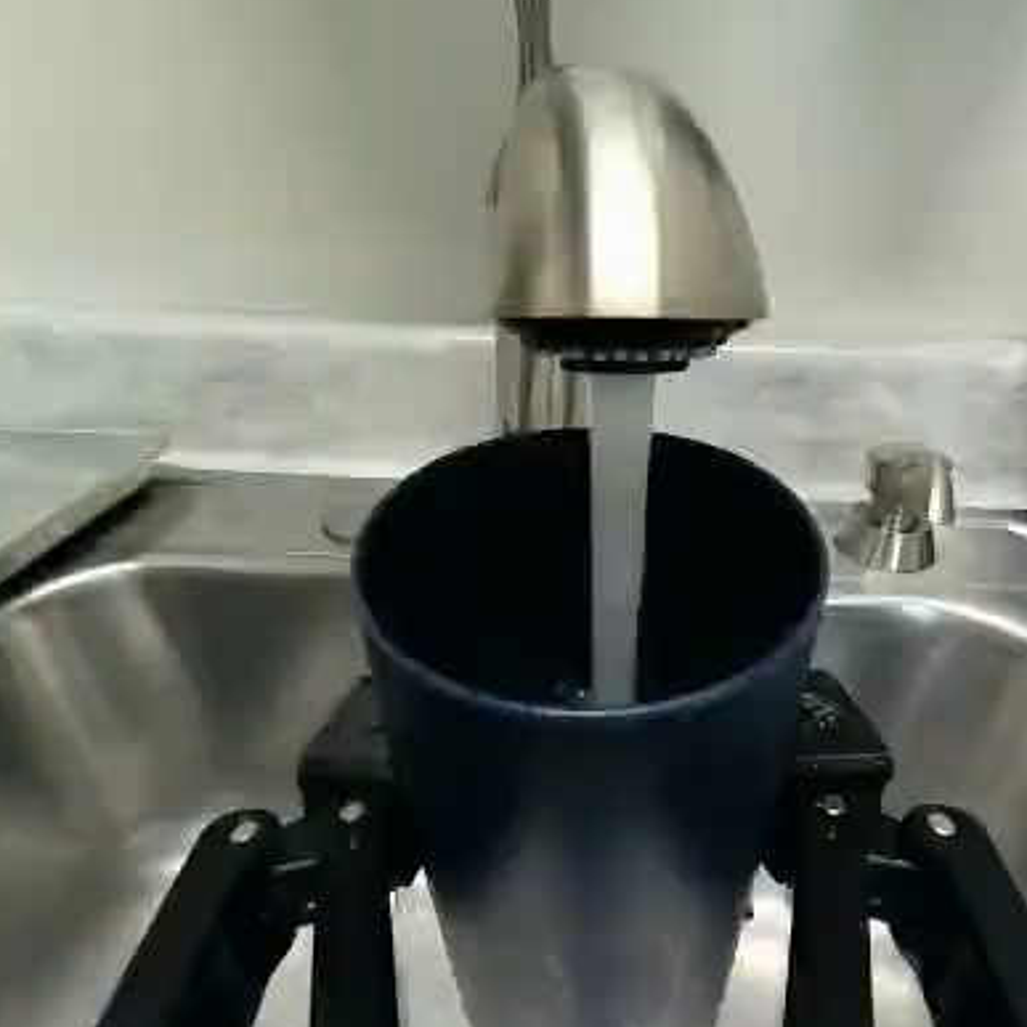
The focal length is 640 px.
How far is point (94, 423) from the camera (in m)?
0.441
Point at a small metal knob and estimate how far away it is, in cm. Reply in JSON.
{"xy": [903, 505], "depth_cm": 32.7}
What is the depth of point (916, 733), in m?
0.337
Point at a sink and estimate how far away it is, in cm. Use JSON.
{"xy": [59, 725], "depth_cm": 32.9}
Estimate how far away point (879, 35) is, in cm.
32.8
